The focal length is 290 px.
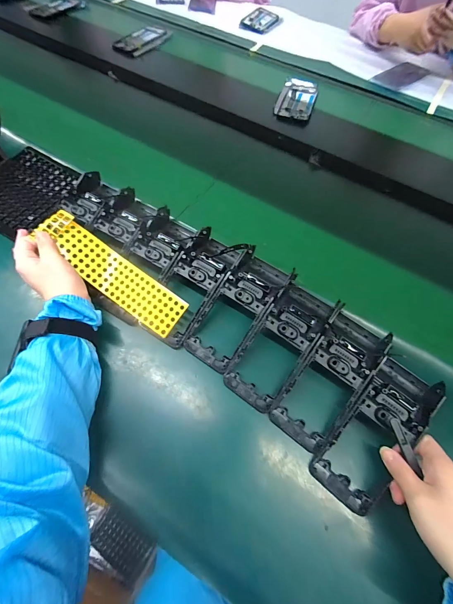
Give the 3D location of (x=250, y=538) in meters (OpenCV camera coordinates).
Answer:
(0.026, 0.258, 0.322)

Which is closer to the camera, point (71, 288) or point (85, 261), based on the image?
point (71, 288)

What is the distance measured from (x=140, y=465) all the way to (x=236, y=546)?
136mm

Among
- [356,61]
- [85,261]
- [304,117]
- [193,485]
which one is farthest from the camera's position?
[356,61]

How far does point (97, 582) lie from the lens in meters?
0.75

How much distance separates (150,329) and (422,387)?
0.36 meters

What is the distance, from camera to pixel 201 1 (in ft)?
3.06

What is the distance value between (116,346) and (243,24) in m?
1.01

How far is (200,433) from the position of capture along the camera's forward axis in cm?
36.4

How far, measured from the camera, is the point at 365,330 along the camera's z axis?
1.336 ft

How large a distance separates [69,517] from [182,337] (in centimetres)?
20.8

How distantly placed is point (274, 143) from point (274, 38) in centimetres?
43.5

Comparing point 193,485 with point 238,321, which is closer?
point 193,485

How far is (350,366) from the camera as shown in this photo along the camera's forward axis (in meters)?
0.36

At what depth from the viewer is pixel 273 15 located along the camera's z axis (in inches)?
35.57

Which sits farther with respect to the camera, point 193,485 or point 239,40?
point 239,40

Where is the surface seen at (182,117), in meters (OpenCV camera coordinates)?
(-0.106, -0.452, 0.704)

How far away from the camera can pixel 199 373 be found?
0.39 meters

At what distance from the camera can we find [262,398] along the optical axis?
1.203 ft

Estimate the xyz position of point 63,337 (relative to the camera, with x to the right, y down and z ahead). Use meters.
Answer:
(-0.184, 0.040, 0.334)

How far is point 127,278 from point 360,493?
39.2cm

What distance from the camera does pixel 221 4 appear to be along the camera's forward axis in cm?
93.6

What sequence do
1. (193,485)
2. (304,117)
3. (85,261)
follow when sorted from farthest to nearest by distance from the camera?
(304,117) > (85,261) > (193,485)
